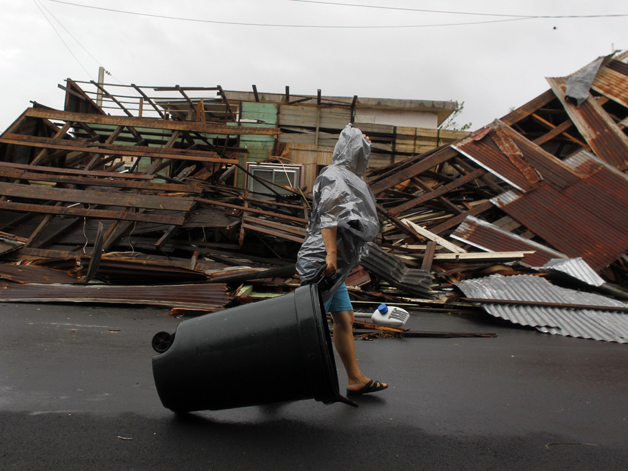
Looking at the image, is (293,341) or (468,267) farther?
(468,267)

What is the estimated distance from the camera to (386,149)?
14943 mm

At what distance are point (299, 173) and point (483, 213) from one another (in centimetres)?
595

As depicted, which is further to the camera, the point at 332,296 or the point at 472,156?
the point at 472,156

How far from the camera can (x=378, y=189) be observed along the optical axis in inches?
385

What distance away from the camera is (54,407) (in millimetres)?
2430

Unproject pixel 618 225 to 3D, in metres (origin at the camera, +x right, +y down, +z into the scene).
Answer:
(5.46, -0.17, 8.41)

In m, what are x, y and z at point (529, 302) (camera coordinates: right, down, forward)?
(2.72, 0.84, 5.86)

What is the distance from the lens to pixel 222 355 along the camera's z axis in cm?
217

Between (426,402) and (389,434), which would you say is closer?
(389,434)

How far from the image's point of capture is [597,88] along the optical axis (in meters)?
10.2

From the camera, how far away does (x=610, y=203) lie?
28.2 ft

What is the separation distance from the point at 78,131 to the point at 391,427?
1302cm

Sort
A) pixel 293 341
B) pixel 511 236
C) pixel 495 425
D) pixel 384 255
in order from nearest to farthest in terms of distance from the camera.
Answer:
pixel 293 341 < pixel 495 425 < pixel 384 255 < pixel 511 236

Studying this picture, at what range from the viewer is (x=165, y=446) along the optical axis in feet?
6.88

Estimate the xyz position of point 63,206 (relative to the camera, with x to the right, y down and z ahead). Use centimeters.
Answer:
(-437, -50, 785)

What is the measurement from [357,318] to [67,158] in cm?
868

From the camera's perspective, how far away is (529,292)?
249 inches

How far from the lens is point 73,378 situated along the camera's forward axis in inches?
114

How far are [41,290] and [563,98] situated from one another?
35.4 feet

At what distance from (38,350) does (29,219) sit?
606 centimetres

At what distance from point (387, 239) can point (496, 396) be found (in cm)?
612

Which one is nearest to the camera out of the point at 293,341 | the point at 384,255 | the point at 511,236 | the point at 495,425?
the point at 293,341
